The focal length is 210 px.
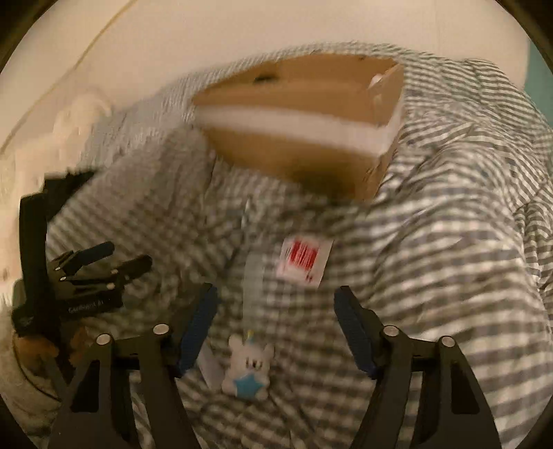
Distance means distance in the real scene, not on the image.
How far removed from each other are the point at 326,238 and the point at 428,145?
233mm

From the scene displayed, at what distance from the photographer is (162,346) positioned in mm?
62

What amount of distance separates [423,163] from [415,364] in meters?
0.28

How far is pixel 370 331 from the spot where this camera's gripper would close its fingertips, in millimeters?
68

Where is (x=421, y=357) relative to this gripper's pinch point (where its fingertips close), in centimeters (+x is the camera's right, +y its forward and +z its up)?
(5.5, -7.3, -1.3)

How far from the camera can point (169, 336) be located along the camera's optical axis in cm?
6.7

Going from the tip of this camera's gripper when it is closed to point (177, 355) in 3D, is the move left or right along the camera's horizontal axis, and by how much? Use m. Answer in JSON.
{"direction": "left", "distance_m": 0.036}

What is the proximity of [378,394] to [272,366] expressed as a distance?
0.562 ft

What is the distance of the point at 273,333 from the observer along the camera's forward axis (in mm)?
209

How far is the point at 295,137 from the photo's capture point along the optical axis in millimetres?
231

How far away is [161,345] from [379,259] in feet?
0.69

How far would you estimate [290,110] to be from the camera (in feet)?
0.67

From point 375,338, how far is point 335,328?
0.14m

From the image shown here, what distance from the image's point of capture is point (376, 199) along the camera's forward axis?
0.24 metres

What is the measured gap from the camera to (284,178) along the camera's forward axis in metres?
0.30

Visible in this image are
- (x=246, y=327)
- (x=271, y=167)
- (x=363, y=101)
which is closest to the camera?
(x=363, y=101)

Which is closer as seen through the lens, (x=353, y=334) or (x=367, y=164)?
(x=353, y=334)

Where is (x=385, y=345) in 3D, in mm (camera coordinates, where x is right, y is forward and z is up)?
(42, 65, -44)

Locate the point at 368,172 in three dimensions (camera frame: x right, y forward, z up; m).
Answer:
(0.100, 0.209, 0.062)

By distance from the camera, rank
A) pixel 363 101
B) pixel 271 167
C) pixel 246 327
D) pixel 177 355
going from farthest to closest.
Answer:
1. pixel 271 167
2. pixel 246 327
3. pixel 363 101
4. pixel 177 355

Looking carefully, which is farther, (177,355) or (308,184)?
(308,184)

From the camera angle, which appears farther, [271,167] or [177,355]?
[271,167]

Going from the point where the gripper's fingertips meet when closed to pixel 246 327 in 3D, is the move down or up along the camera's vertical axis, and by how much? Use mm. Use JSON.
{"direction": "down", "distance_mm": 71}

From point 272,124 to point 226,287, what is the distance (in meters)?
0.20

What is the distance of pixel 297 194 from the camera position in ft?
0.94

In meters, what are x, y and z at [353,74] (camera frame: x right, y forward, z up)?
(0.136, 0.280, 0.273)

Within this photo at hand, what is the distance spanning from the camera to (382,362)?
0.190 ft
